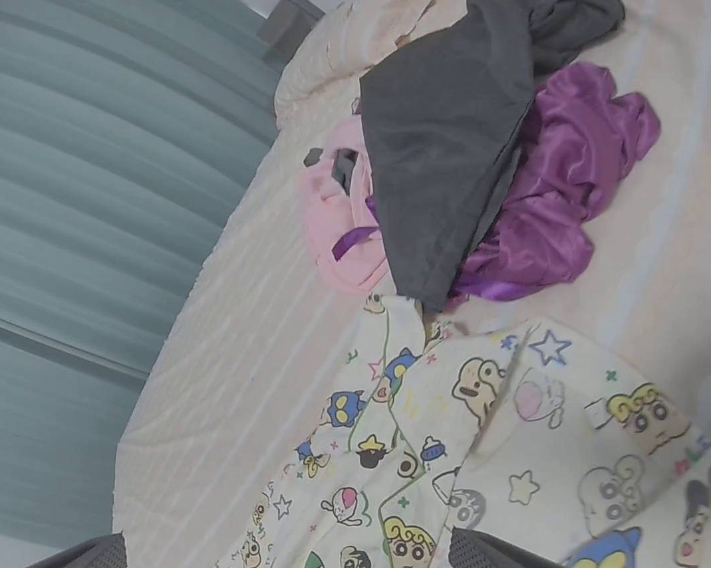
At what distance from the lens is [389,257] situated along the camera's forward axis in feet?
1.079

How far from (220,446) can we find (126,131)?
1336 mm

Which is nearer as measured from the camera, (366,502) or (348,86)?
(366,502)

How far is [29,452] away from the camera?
3.717 ft

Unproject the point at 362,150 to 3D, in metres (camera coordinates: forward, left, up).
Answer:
(0.423, -0.012, 0.162)

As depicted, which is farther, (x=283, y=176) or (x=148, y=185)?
(x=148, y=185)

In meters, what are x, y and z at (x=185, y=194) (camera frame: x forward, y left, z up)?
(1.370, 0.699, 0.408)

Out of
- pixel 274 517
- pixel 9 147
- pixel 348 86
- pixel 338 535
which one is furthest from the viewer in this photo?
pixel 9 147

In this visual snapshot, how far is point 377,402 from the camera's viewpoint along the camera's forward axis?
29.1 cm

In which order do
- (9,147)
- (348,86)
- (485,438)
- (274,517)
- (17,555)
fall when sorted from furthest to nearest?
(17,555), (9,147), (348,86), (274,517), (485,438)

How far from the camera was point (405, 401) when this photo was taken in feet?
0.815

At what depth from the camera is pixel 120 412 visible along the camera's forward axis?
1394 millimetres

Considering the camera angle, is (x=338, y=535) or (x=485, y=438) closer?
(x=485, y=438)

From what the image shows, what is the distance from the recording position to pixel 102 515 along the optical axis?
4.668ft

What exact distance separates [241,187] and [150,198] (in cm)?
39.6

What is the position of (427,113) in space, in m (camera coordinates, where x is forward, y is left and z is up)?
(0.351, -0.077, 0.173)

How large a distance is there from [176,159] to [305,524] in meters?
1.470

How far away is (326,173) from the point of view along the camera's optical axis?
467 mm

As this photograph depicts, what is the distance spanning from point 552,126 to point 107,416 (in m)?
1.939

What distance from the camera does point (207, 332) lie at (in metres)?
0.811

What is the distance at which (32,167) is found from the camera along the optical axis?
3.289 ft

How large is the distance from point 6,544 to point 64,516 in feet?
1.756

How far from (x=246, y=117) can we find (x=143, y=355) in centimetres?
119.7
